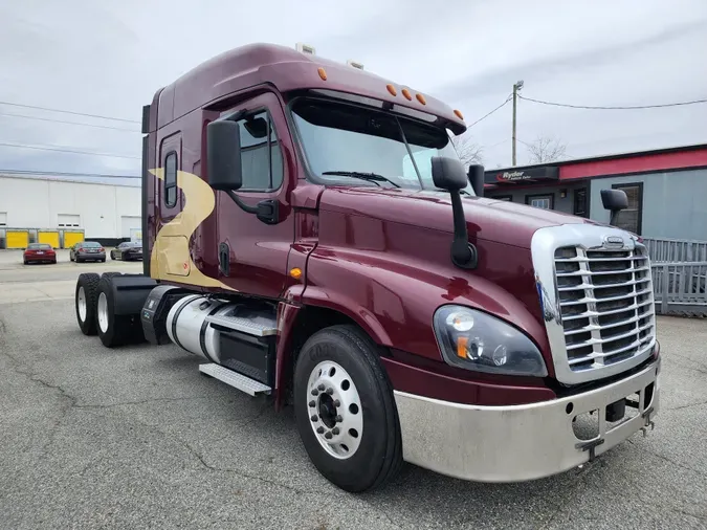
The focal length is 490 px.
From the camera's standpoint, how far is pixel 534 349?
2312 mm

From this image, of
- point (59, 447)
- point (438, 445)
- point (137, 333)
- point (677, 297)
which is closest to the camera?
point (438, 445)

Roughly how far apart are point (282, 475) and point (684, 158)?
11270mm

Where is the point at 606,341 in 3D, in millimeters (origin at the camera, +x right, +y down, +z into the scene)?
(1322, 401, 2545)

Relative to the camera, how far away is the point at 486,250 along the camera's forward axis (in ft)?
8.36

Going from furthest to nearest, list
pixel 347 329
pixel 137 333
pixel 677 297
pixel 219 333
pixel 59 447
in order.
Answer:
1. pixel 677 297
2. pixel 137 333
3. pixel 219 333
4. pixel 59 447
5. pixel 347 329

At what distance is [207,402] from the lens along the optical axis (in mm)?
4406

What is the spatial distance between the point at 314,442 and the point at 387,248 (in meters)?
1.26

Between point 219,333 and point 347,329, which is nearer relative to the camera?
point 347,329

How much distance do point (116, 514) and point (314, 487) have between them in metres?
1.07

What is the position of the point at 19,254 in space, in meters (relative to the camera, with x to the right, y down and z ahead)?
(-30.40, -1.00, 44.41)

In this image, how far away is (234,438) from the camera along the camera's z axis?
3.61 meters

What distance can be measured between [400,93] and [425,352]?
2375 mm

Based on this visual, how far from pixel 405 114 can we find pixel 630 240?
1.95 m

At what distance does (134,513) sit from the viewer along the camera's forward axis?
2.61 meters

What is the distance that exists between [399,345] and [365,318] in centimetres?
27

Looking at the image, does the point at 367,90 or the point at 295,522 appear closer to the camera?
the point at 295,522

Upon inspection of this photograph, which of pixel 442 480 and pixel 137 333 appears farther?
pixel 137 333

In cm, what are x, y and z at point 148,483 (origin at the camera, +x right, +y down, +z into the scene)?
(-123, 131, 293)

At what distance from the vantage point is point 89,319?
7152mm

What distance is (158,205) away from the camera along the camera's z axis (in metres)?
5.21

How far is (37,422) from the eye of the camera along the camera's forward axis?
12.8 feet

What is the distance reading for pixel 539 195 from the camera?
13969 mm
